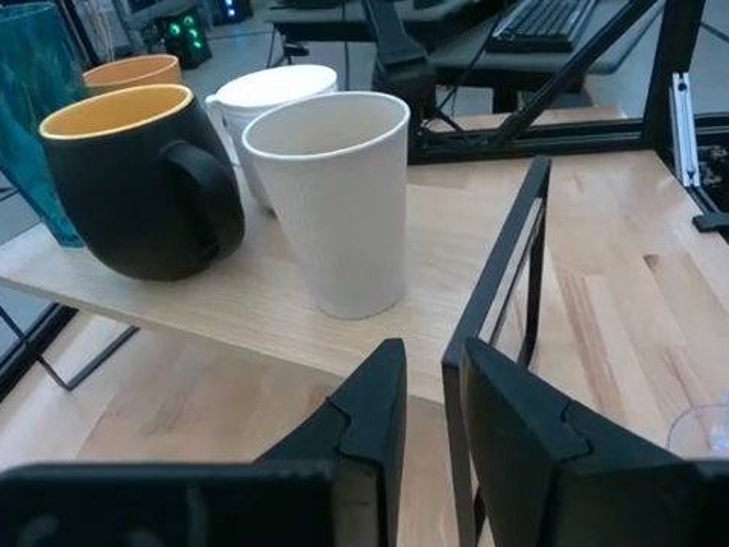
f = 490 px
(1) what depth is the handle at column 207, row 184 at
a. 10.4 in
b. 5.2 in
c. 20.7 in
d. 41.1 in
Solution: a
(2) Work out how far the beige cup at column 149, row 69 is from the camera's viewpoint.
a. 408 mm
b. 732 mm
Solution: a
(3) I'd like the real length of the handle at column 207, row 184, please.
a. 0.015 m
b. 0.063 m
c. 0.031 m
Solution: b
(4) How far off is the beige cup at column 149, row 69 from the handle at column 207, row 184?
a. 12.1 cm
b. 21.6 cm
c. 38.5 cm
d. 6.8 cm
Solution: b
